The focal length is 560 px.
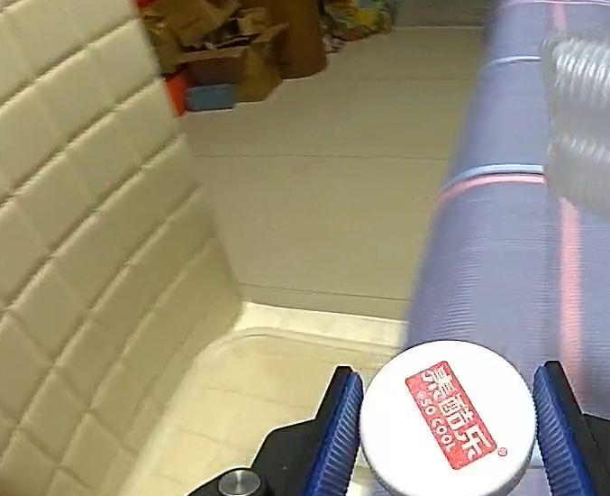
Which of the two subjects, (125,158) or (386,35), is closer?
(125,158)

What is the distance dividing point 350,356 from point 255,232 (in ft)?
3.998

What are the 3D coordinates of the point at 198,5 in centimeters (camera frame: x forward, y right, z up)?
(203.8, -46.6, 94.0)

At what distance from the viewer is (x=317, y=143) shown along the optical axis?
1899mm

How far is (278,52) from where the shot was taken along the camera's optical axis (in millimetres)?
2304

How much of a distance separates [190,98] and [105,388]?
2.009 meters

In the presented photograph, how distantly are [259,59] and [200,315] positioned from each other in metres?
1.767

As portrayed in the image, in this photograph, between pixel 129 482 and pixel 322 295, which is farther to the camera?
pixel 322 295

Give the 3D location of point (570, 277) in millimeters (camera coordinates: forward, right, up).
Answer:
(223, 116, -13)

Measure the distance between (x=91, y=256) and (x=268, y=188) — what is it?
4.278 feet

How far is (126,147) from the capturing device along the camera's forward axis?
19.44 inches

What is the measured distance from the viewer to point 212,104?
2311 millimetres

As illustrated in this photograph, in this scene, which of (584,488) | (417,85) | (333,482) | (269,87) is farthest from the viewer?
(269,87)

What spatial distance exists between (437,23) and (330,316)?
2.352 metres

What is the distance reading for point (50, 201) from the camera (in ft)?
1.415

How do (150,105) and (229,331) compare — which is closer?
(150,105)

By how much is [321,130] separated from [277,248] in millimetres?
615

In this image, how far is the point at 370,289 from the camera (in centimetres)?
133.4

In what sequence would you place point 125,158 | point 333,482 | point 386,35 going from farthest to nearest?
point 386,35 → point 125,158 → point 333,482

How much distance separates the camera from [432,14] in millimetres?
2717

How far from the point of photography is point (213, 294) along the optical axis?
2.099 ft

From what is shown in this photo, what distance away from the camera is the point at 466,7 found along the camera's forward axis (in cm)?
271.8

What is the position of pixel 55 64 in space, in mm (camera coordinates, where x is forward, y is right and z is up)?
(416, -218, 147)
